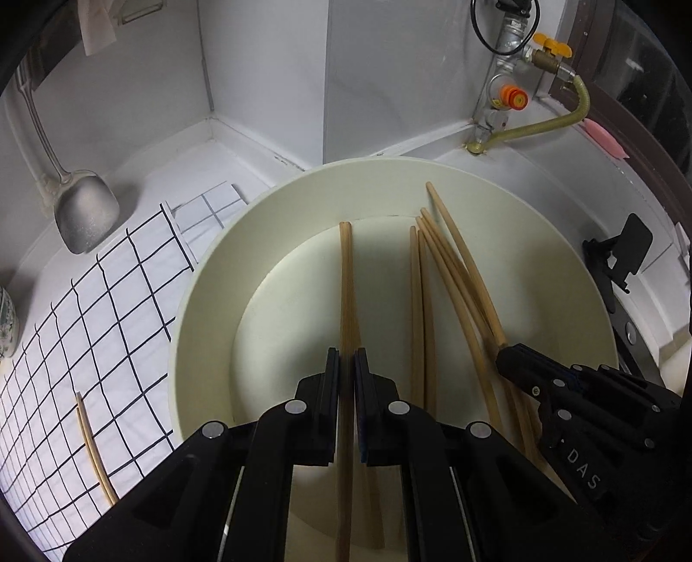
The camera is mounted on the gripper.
Q: Looking at this photo, what's the depth of the cream bowl at (208, 303)?
A: 13.2 centimeters.
Q: Depth estimate for the spot at (363, 185), please.
A: 19.4 centimeters.
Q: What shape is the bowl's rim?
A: The bowl's rim is round.
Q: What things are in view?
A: A large pale bowl, wooden chopsticks, black grippers, a metal spatula, a checked cloth, and a gas valve with a hose are in view.
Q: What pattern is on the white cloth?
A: Black grid lines
